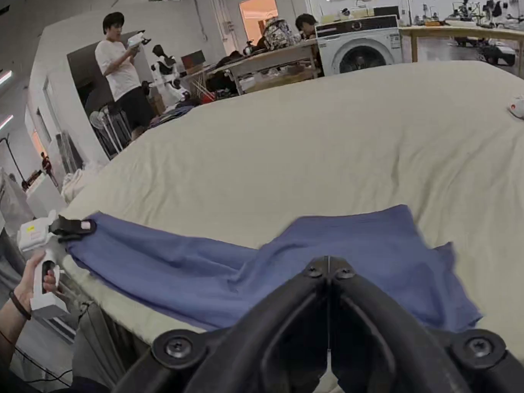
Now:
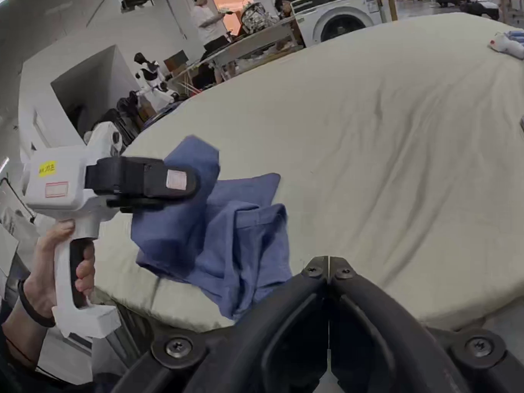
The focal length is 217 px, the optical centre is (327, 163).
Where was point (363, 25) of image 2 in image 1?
[384, 60]
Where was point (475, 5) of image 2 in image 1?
[493, 49]
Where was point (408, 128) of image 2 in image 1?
[424, 200]
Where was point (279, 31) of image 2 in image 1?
[299, 52]
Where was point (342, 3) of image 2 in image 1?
[366, 35]
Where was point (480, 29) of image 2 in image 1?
[501, 88]
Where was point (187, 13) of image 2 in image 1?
[212, 15]
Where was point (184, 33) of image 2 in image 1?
[206, 34]
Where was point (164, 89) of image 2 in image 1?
[177, 86]
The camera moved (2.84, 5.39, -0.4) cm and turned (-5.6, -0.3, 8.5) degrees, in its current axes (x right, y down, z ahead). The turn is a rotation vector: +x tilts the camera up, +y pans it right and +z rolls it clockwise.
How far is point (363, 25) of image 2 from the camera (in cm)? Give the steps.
Same point in image 1: (384, 60)
Lens distortion: too large to triangulate
Depth by eye ≈ 137.3 cm
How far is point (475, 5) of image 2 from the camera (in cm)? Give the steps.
Same point in image 1: (493, 49)
Lens distortion: too large to triangulate
Depth by eye ≈ 257.5 cm
